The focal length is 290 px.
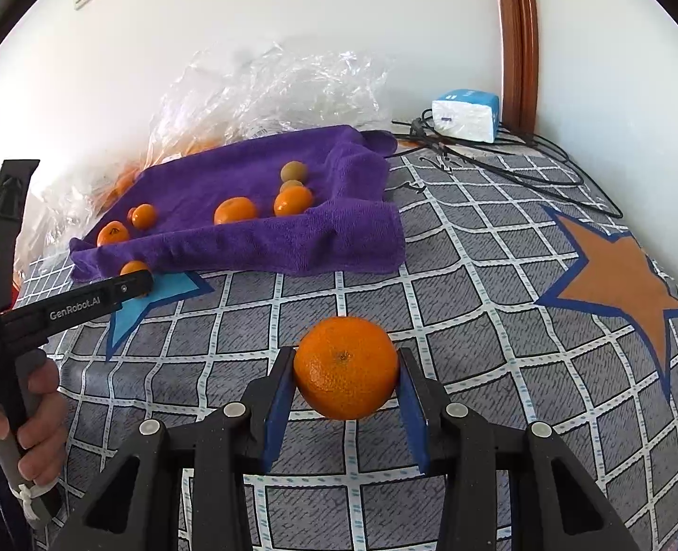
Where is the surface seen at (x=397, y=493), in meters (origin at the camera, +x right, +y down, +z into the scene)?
(0.024, 0.092, 0.096)

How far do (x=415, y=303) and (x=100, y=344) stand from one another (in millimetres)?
256

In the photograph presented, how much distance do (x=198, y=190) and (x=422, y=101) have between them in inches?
16.24

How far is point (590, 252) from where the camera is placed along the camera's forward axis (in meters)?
0.170

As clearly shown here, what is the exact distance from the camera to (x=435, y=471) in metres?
0.061

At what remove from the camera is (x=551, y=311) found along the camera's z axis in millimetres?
142

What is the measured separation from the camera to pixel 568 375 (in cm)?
11.1

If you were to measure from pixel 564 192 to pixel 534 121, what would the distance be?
293mm

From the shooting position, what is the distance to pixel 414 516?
88mm

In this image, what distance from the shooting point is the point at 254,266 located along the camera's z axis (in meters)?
0.214

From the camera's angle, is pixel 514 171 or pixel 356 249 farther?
pixel 514 171

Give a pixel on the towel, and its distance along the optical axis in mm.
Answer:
[255,182], 320 mm

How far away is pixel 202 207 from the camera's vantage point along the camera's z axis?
0.981ft

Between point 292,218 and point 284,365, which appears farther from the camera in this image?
point 292,218

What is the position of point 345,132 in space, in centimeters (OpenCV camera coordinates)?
(0.7, -16.9, 31.5)

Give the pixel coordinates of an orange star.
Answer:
[618, 281]

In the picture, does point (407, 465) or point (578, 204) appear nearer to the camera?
point (407, 465)

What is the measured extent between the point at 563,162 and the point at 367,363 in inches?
17.08

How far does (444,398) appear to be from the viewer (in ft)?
0.267
